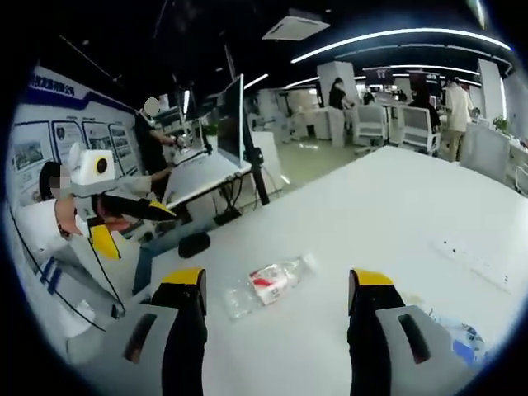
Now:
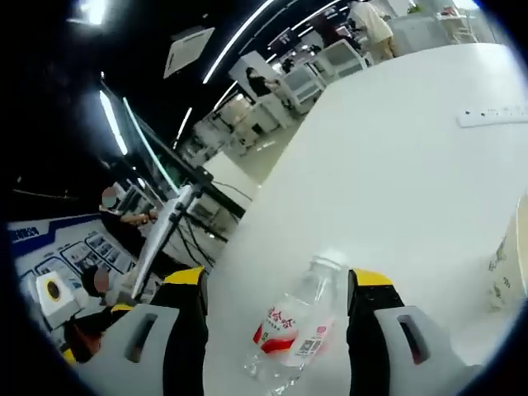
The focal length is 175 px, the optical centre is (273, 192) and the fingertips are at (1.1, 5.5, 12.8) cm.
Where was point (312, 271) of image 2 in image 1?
[295, 261]
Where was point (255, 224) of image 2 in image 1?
[273, 215]
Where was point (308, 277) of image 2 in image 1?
[291, 263]
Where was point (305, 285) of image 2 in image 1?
[290, 265]
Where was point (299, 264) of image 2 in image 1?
[288, 253]
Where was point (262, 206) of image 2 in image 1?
[285, 206]
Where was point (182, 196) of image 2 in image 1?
[243, 170]
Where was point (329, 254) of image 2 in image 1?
[308, 260]
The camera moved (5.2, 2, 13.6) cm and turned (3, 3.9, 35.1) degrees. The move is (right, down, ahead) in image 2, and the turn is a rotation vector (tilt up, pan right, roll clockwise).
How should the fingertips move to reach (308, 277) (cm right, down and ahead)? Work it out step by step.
In image 1: (291, 263)
Lens distortion: too large to triangulate
Estimated depth ≈ 14.0 cm
Right of the camera ≈ 3.1 cm
Down from the camera ≈ 7.6 cm
Offset = (right, down, depth) − fingertips = (3.1, 7.6, 14.0) − (1.1, 5.5, 12.8) = (2.0, 2.1, 1.2) cm
Between the fingers? no
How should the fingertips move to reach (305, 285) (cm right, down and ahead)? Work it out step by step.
In image 1: (290, 265)
Lens distortion: too large to triangulate
Estimated depth ≈ 13.4 cm
Right of the camera ≈ 2.8 cm
Down from the camera ≈ 8.1 cm
Offset = (right, down, depth) − fingertips = (2.8, 8.1, 13.4) − (1.1, 5.5, 12.8) = (1.7, 2.6, 0.6) cm
Between the fingers? no
